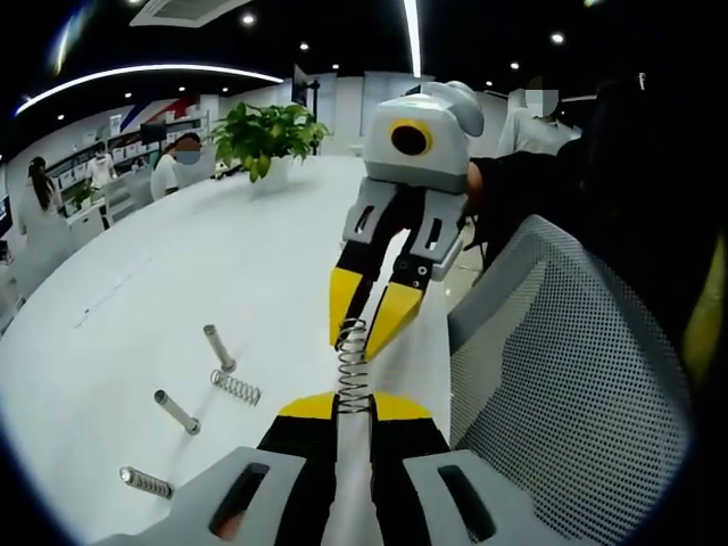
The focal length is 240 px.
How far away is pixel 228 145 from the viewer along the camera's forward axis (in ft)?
1.875

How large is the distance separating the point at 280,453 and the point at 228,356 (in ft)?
0.588

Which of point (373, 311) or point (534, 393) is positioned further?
point (373, 311)

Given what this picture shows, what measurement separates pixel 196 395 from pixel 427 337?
0.253 m

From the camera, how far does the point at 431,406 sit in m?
0.191

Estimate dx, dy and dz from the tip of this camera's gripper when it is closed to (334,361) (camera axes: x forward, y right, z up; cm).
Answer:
(11.3, -2.7, -1.9)

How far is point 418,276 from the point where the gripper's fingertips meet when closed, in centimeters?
7.3

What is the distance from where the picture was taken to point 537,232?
0.193 m

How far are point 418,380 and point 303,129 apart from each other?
728 millimetres

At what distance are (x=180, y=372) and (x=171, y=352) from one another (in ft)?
0.119

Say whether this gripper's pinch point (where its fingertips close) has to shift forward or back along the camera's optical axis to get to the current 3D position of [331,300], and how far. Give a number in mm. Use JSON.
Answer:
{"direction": "forward", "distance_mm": 29}

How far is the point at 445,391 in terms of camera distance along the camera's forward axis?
0.202 meters

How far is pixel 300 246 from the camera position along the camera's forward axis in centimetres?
42.0

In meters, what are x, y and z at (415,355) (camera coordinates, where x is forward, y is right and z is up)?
(0.239, 0.059, -0.076)

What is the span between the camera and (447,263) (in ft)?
0.466

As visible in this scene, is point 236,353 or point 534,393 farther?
point 236,353

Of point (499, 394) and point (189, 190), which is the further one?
point (189, 190)

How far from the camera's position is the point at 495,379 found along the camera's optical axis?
19.2cm

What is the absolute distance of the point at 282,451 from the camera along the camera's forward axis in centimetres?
5.7

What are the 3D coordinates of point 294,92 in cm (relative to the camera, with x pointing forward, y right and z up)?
(140.0, -50.7, 149.1)

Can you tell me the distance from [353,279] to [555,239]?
0.649ft

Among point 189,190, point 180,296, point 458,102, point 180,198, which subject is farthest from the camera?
point 189,190

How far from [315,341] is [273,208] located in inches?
18.65

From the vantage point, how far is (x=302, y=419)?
3.03 inches

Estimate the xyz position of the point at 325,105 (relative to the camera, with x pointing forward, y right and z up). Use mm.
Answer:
(4090, -703, 3800)

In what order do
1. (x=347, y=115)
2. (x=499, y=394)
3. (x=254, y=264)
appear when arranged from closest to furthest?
(x=499, y=394) → (x=254, y=264) → (x=347, y=115)

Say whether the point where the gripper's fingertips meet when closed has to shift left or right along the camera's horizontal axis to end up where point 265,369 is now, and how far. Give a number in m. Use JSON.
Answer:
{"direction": "left", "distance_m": 0.095}
